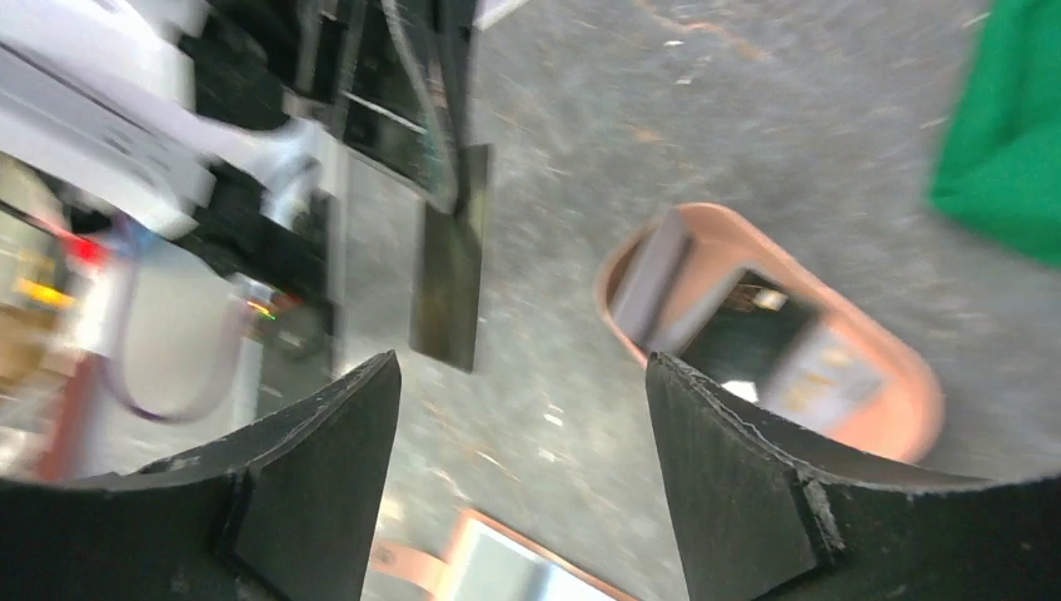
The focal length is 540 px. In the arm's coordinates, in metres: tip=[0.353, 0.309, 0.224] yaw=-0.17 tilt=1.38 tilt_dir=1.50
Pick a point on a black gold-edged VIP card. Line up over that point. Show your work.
Black gold-edged VIP card: at (738, 349)
Spot straight below the gripper: (693, 476)
Offset right in the picture: about 0.040 m
Offset up in the picture: about 0.067 m
Picture right, in the arm's axes = (cos(yaw), sin(yaw)) = (cos(-0.17), sin(-0.17)) = (0.986, -0.169)
Picture up, in the arm's axes = (-sin(yaw), cos(yaw)) = (0.169, 0.986)
Move = offset right * picture right + offset up * picture up = 0.040 * (0.986, -0.169) + 0.067 * (0.169, 0.986) = (0.051, 0.059) m
New position = tip + move = (0.353, 0.309) + (0.051, 0.059) = (0.404, 0.368) m
Length of the move = sqrt(0.051^2 + 0.059^2) = 0.078 m
Lined up already (within 0.02 m)? 0.078 >= 0.02, so no
